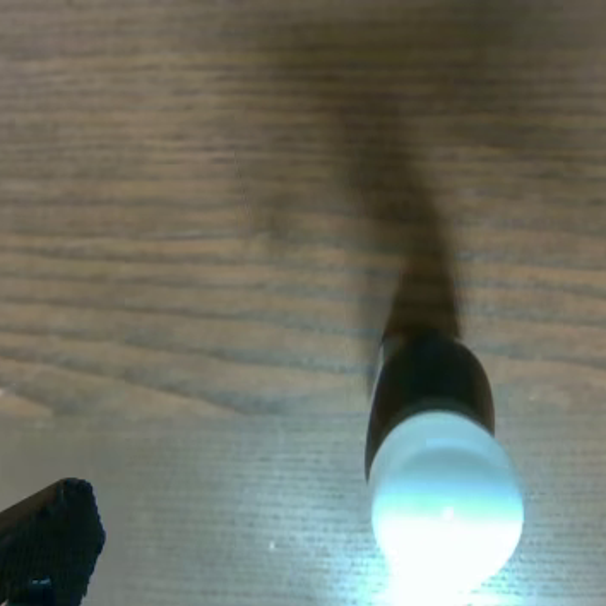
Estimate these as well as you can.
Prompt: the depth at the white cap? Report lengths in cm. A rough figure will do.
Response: roughly 10 centimetres

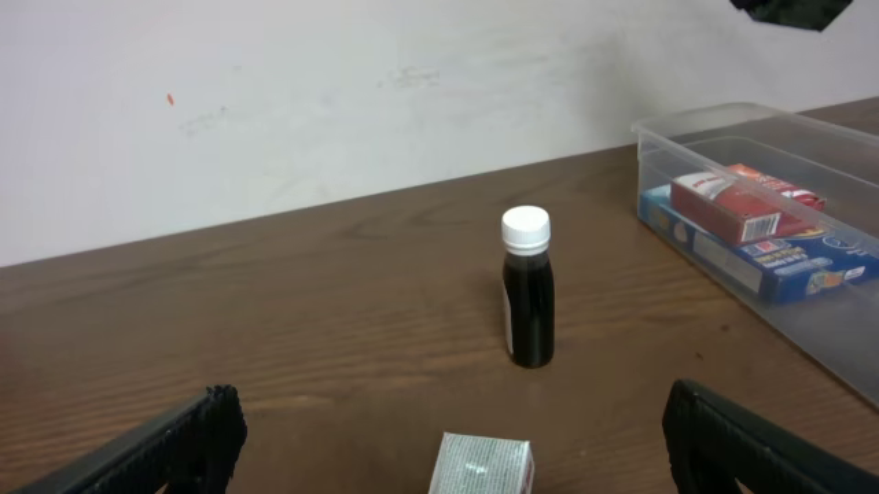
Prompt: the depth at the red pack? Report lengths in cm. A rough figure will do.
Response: roughly 36 centimetres

